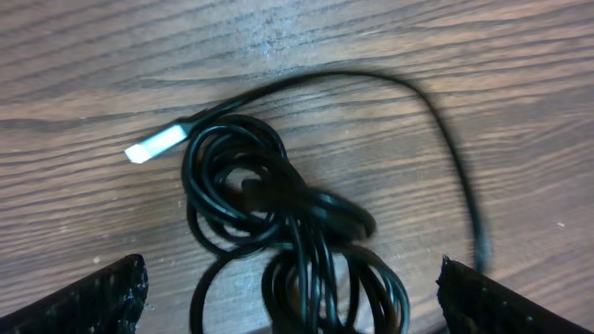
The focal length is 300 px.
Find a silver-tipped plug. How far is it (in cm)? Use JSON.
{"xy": [141, 152], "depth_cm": 15.2}
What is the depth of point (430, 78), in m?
0.166
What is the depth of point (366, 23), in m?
0.155
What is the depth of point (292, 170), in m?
0.156
